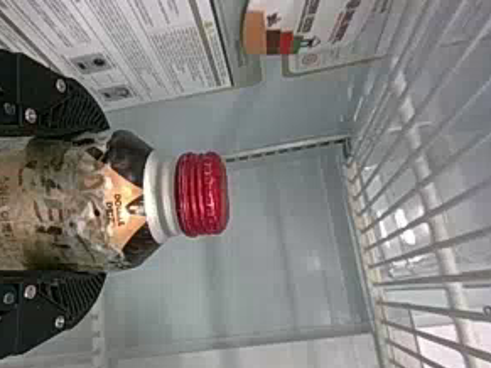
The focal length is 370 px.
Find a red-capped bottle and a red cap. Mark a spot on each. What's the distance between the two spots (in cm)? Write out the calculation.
Red-capped bottle: pixel (36, 205), depth ≈ 13.9 cm
Red cap: pixel (199, 176), depth ≈ 13.6 cm
Gap in the image plane ≈ 6.3 cm
Depth gap = 13.9 - 13.6 = 0.3 cm
Total distance = √(gap in the image plane² + depth gap²) = √(6.3² + 0.3²) = 6.3 cm
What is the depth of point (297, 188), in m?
0.402
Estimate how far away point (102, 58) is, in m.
0.216
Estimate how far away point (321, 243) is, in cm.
38.7
